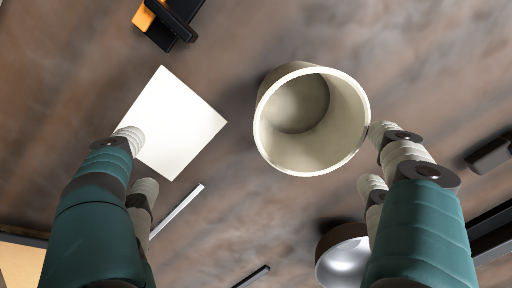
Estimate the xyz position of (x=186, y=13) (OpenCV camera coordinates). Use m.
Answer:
(-0.050, -0.094, 0.153)

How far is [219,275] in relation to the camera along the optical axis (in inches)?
11.29

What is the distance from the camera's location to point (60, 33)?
162mm

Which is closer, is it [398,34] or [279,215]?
[398,34]

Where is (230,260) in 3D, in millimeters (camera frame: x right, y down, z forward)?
(-33, 150, 274)

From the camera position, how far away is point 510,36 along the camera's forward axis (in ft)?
0.531

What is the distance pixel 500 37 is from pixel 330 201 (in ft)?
0.626

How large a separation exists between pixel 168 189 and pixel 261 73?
5.99 inches

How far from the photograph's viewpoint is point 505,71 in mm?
173

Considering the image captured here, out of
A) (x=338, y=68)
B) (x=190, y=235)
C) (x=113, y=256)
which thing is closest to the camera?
(x=113, y=256)

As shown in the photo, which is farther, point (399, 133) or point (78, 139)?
point (78, 139)

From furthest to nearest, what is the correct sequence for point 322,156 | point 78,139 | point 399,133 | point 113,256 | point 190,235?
point 190,235 → point 78,139 → point 322,156 → point 399,133 → point 113,256

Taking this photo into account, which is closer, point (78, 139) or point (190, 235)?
point (78, 139)

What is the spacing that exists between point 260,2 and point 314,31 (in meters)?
0.045

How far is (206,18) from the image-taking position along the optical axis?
0.158m

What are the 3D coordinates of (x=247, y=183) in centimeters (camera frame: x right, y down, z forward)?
(-0.9, 4.1, 22.2)

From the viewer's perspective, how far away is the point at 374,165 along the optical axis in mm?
211

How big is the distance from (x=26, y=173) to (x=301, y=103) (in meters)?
0.282

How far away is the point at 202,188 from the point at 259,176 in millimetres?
60

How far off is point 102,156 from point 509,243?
0.370 m

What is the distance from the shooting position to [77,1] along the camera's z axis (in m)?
0.153

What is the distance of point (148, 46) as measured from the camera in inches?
6.53

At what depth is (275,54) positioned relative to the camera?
0.551 feet
